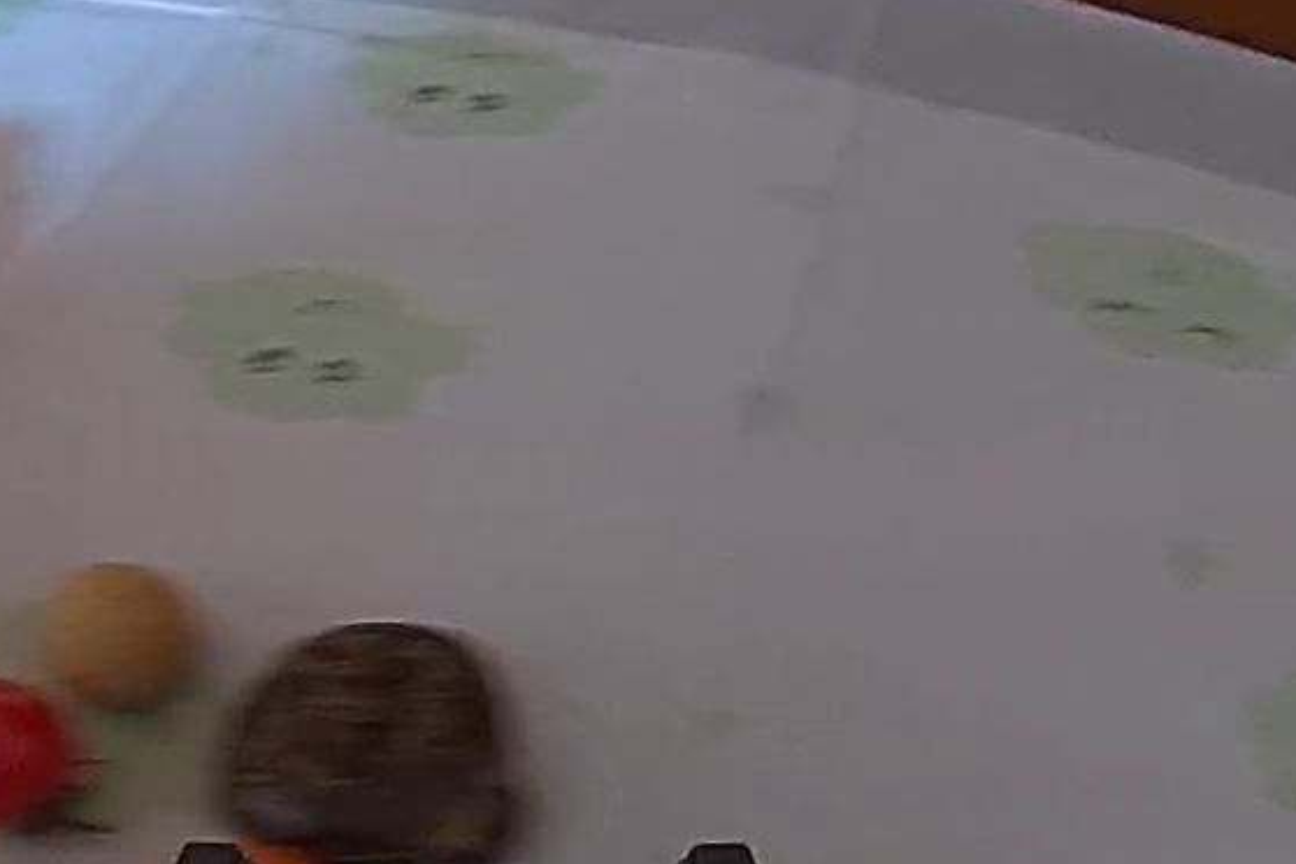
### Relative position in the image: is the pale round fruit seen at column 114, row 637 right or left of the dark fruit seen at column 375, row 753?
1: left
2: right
1

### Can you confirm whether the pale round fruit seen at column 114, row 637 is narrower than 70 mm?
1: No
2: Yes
2

